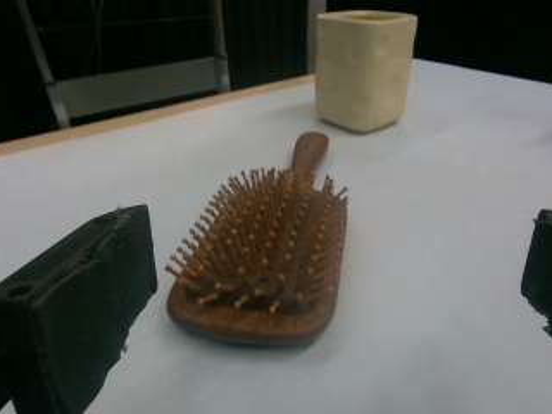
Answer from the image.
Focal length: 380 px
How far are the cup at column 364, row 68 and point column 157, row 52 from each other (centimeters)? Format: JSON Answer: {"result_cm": 159.4}
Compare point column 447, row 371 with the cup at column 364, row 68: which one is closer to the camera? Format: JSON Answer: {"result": "point column 447, row 371"}
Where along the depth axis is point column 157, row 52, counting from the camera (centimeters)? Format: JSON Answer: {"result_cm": 171.5}
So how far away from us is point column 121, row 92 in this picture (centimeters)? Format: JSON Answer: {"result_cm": 170.8}
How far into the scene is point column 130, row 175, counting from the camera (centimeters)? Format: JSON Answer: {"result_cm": 33.3}
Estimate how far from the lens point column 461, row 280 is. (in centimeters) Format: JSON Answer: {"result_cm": 20.9}
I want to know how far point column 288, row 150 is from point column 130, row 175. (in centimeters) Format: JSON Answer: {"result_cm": 14.4}
